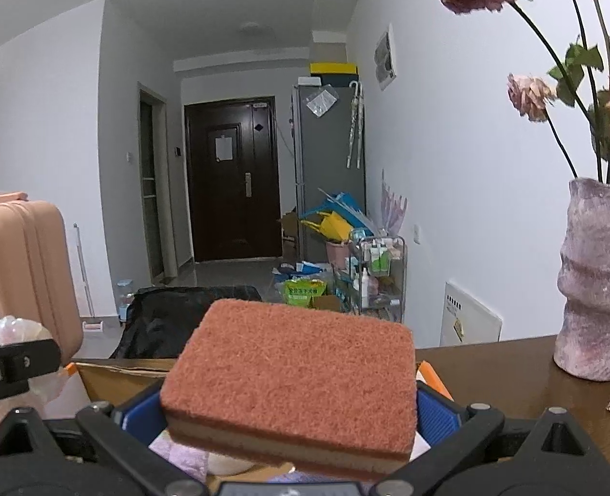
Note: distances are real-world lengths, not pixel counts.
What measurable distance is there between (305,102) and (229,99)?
202.7cm

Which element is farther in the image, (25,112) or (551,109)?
(25,112)

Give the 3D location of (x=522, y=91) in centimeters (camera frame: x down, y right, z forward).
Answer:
(-20.3, 26.7, 35.5)

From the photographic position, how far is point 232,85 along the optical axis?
4.289m

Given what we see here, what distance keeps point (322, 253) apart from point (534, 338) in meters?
2.445

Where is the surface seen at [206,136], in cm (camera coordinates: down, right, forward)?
(-148.9, -125.2, 443.3)

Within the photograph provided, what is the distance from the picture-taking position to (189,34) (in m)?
3.274

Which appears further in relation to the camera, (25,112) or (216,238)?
(216,238)

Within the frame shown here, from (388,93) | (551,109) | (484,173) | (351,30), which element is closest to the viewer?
(551,109)

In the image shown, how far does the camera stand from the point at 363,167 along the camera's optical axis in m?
2.855

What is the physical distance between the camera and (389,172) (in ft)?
7.144

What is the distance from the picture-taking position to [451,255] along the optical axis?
1.319m

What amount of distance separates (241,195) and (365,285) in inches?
120.56

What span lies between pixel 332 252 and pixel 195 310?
5.177 ft

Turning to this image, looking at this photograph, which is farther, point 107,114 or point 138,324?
point 107,114

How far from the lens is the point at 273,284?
3.517 metres

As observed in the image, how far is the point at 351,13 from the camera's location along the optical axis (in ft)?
9.007

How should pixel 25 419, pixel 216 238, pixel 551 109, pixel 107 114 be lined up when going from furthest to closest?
pixel 216 238
pixel 107 114
pixel 551 109
pixel 25 419

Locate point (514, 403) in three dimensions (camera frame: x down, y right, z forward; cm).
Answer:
(15.5, 22.5, 30.8)

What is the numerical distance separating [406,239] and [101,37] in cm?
264.7

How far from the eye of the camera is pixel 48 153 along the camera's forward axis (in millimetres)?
2212

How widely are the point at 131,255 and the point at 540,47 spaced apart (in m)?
3.103

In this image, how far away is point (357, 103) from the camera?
107.65 inches
